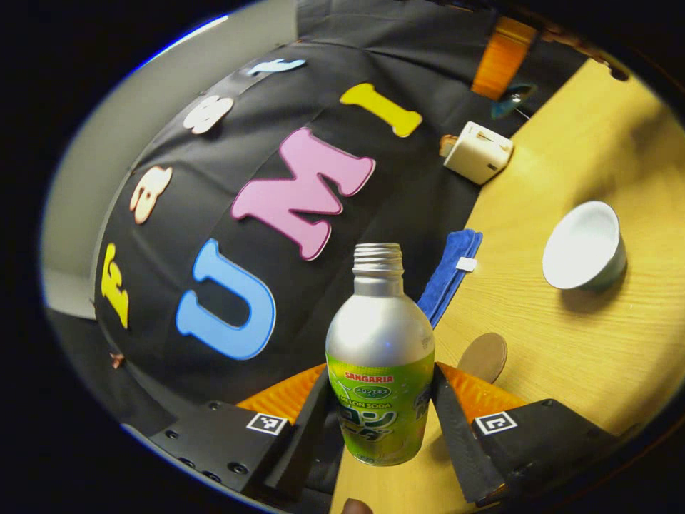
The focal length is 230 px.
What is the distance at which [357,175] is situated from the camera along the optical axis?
0.645m

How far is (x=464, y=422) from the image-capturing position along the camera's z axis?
5.6 centimetres

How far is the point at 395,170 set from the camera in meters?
0.660

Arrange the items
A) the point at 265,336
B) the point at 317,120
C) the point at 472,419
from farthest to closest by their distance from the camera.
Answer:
the point at 317,120, the point at 265,336, the point at 472,419

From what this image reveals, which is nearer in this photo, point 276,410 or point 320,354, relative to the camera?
point 276,410

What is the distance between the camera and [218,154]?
64.4 centimetres

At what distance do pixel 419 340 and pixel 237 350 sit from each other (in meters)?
0.638

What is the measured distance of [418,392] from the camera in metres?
0.091

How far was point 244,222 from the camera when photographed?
0.615 metres

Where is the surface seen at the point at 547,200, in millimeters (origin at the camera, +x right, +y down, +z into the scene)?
(323, -110, 251)

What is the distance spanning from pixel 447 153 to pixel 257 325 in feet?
2.833

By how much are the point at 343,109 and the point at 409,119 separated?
24.7 centimetres

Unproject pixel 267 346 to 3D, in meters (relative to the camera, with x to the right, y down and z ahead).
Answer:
(-0.218, 0.275, 0.575)

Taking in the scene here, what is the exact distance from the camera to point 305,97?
2.221 feet

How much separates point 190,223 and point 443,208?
80.3 cm

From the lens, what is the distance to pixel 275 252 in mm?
608

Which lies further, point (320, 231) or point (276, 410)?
point (320, 231)
